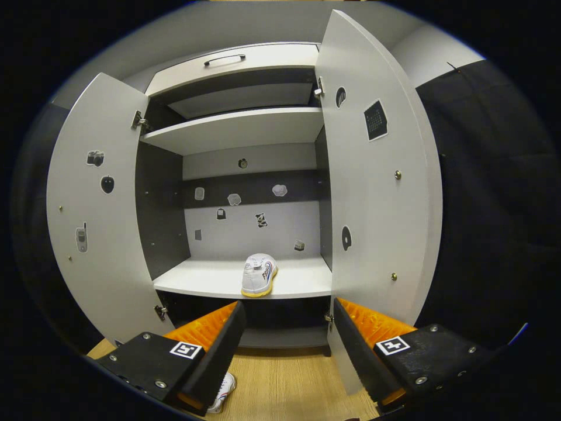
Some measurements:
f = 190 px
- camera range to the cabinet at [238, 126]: 0.44 m.
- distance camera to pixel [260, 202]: 0.65 m.
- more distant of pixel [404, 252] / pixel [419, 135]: Pixel [404, 252].
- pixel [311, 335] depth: 0.42 m.
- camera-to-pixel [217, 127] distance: 0.44 m.
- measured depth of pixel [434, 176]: 0.09 m.
